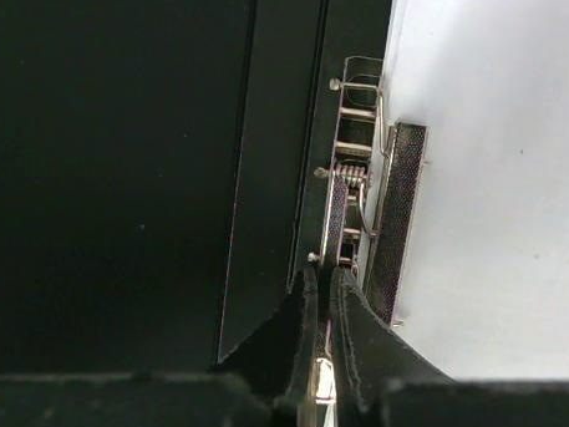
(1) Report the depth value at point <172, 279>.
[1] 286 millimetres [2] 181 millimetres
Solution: [2] 181 millimetres
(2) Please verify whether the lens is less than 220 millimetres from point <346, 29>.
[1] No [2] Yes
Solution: [2] Yes
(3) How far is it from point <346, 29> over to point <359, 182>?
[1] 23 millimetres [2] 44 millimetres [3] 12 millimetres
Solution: [2] 44 millimetres
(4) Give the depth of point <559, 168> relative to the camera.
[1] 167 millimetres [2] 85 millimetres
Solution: [1] 167 millimetres
